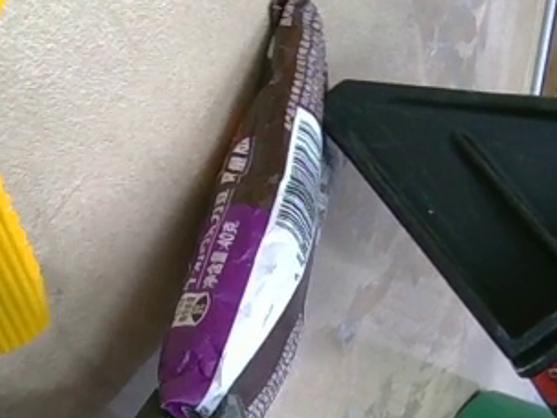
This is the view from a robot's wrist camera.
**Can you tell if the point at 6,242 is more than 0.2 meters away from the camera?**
no

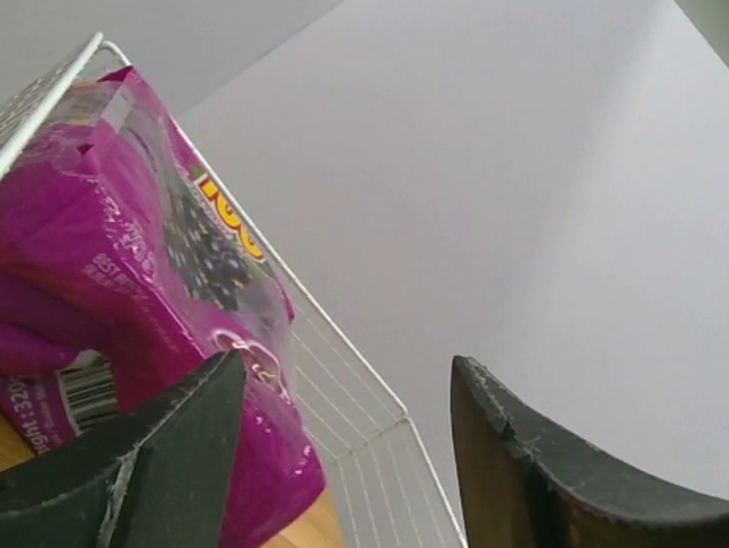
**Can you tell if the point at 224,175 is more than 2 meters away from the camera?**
no

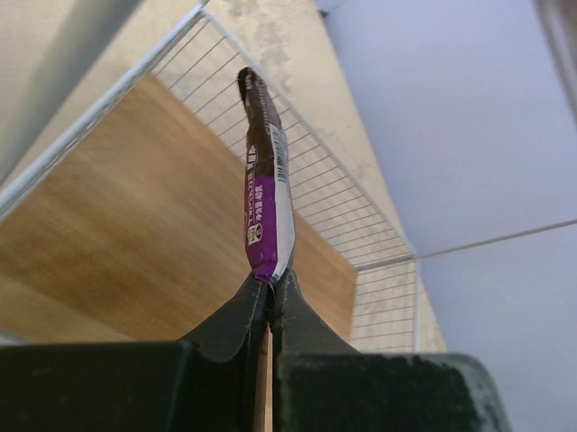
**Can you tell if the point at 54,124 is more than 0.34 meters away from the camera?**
no

